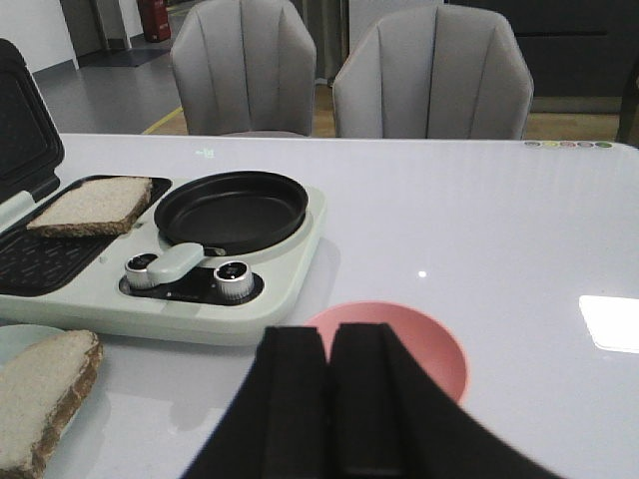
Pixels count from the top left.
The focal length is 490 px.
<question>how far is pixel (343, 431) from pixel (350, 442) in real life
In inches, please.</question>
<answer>Approx. 0.1 inches.</answer>
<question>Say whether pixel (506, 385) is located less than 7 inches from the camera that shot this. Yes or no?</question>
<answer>No.</answer>
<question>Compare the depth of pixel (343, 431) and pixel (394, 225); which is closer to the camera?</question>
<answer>Pixel (343, 431).</answer>
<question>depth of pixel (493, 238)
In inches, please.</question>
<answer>Approx. 23.4 inches.</answer>
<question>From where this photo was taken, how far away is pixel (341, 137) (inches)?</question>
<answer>Approx. 50.2 inches.</answer>
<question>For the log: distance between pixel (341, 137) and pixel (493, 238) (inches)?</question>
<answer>Approx. 29.1 inches.</answer>
